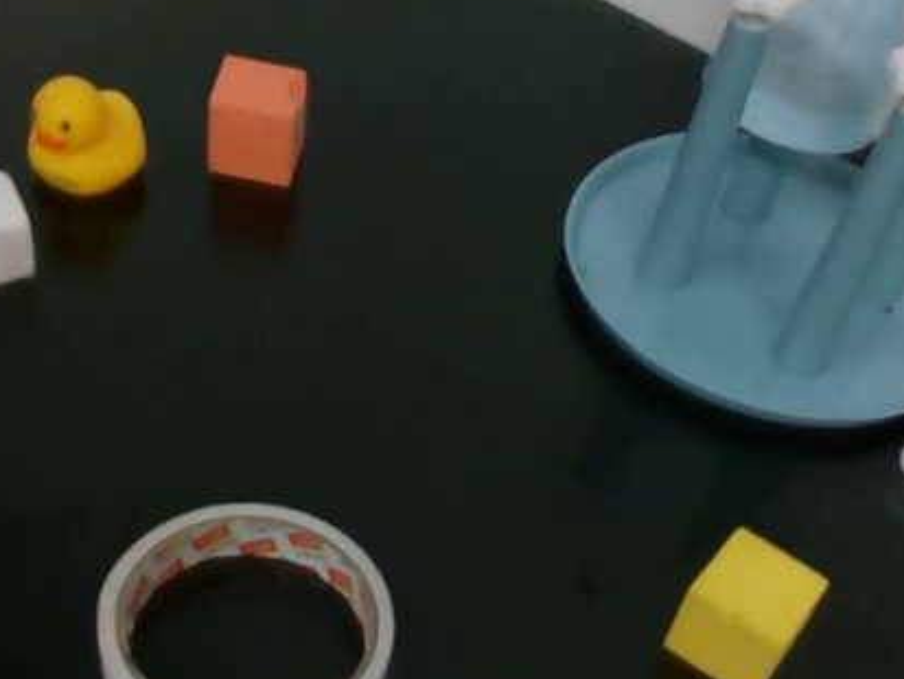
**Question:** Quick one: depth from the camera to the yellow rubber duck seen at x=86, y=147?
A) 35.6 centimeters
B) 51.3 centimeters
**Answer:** B)

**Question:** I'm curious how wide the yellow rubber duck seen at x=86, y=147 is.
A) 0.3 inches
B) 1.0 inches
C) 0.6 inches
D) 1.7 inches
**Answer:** D)

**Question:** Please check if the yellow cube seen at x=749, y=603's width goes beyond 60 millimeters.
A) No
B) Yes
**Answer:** A)

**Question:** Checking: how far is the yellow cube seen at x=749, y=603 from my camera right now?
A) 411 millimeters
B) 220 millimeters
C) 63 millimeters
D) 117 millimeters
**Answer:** A)

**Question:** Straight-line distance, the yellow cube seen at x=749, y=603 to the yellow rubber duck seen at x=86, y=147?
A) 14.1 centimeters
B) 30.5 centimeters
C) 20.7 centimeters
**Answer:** B)

